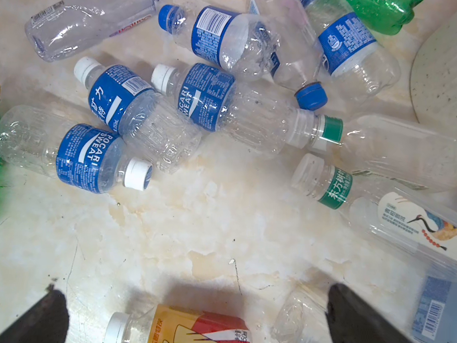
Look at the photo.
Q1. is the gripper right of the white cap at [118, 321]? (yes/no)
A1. Yes.

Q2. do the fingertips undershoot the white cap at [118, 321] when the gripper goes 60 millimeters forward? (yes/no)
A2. Yes.

